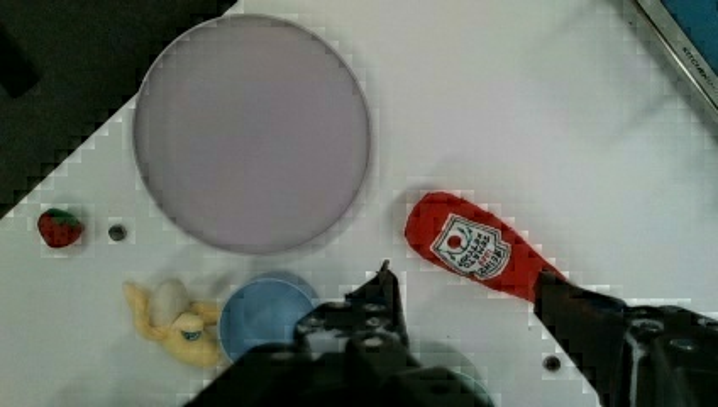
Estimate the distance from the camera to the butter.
I don't see any butter in this image.

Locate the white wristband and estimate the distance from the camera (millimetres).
I can't find the white wristband in this picture.

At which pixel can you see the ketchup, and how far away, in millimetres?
(476,246), 555 millimeters

